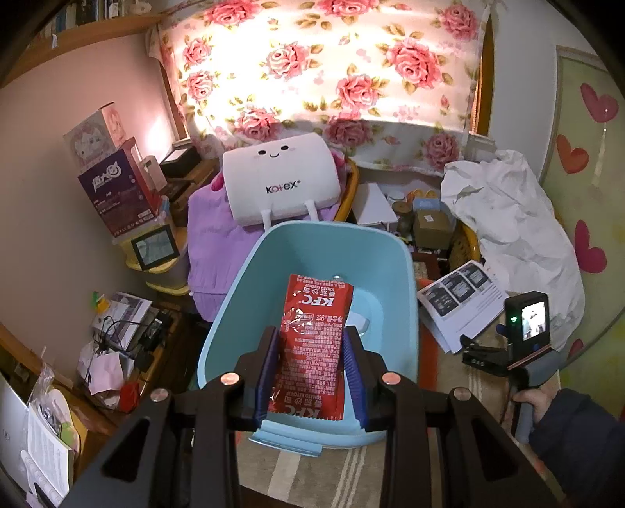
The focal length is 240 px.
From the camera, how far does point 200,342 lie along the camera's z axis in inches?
34.38

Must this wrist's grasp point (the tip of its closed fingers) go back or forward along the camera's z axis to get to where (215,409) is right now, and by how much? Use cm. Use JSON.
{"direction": "back", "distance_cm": 7.3}

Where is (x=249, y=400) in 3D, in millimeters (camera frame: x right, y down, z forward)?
(-19, 42, 67)

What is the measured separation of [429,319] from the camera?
41.9cm

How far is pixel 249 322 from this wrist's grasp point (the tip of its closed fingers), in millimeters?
251

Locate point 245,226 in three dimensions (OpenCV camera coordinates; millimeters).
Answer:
(-196, -136, 727)

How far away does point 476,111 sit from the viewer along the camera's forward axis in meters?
0.629

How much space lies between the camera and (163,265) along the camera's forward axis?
796 millimetres

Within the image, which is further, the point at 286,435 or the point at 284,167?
the point at 284,167

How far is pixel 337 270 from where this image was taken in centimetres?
47.9

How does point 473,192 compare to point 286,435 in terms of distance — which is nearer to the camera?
point 286,435

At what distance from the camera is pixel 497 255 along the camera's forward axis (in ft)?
1.883

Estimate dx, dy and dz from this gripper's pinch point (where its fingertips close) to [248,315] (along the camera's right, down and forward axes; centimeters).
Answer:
(-9.1, 3.6, 22.6)

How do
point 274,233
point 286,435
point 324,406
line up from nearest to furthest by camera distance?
point 324,406
point 286,435
point 274,233

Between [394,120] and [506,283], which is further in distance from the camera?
[394,120]

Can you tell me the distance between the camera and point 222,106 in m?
0.839

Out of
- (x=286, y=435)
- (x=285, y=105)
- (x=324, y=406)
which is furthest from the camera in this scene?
(x=285, y=105)

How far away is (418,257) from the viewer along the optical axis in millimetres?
748

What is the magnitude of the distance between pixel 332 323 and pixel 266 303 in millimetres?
316

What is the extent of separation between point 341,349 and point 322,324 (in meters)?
0.016

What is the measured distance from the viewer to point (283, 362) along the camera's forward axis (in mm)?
106

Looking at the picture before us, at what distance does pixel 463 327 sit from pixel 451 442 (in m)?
0.417

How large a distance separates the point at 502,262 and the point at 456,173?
1.242ft

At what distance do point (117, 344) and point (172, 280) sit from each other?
34.8 centimetres

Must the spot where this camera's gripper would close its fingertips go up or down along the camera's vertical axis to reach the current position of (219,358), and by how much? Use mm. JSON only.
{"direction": "down", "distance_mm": 78}

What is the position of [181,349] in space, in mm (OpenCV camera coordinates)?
(-468, 297, 768)

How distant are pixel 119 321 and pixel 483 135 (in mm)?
1624
